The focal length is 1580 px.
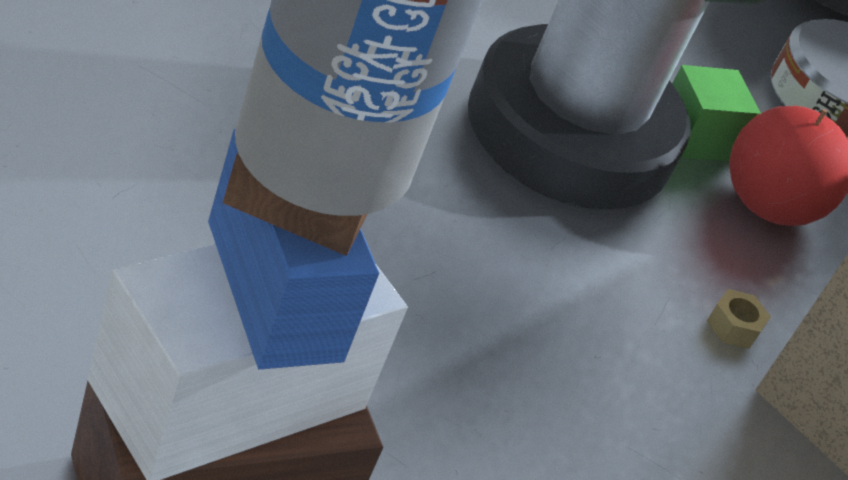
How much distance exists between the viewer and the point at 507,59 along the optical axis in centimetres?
85.4

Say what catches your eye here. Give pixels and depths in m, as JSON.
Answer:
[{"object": "block", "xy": [207, 368], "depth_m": 0.530}]

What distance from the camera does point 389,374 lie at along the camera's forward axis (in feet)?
2.353

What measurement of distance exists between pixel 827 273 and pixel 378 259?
0.853ft

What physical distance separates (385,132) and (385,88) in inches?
0.72

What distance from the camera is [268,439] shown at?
23.30 inches

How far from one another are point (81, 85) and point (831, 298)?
0.381m

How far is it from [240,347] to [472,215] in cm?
28.8

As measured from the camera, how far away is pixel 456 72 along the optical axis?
2.924 feet

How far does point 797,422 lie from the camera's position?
30.23 inches

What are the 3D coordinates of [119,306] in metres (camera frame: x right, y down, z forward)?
(-0.106, 0.023, 0.551)

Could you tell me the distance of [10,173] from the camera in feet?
2.416

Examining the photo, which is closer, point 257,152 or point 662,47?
point 257,152

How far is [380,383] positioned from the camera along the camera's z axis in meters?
0.712

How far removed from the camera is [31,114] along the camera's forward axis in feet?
2.520

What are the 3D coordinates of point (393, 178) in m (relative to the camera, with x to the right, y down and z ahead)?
(-0.010, -0.019, 0.494)

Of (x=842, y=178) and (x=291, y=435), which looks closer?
(x=291, y=435)

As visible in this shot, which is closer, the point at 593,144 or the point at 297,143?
the point at 297,143
